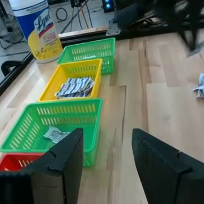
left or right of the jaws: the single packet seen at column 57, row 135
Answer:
Left
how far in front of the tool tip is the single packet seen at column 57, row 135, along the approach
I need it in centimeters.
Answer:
21.3 cm
